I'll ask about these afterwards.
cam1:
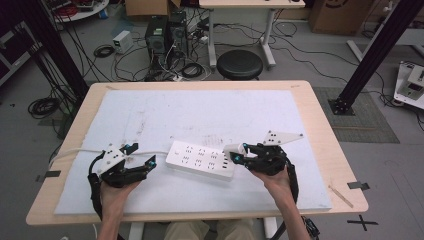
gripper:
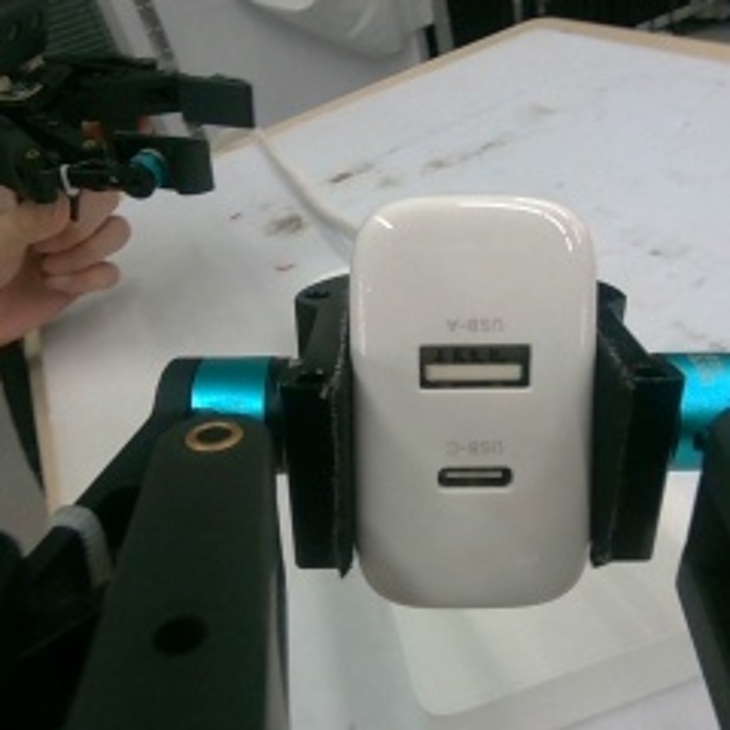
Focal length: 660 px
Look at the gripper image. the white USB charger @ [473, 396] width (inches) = 1.3
